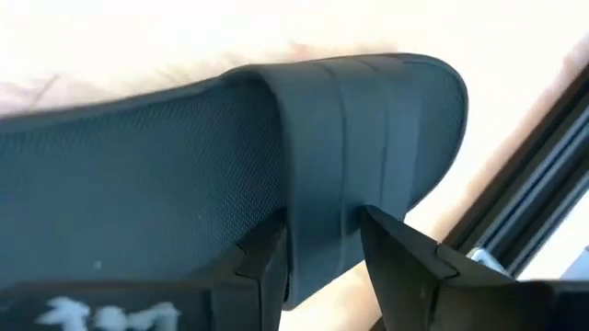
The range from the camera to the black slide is 12.7 cm.
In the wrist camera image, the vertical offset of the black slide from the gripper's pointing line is 0.7 cm up.
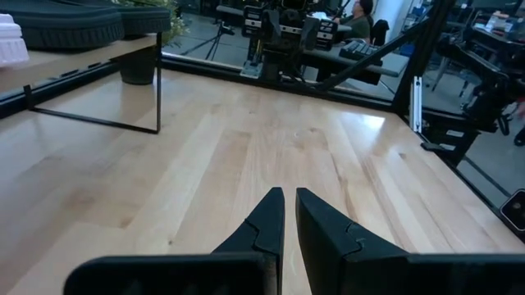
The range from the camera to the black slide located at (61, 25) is 20.2 cm.
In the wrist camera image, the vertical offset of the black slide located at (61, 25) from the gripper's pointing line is 7.7 cm up.
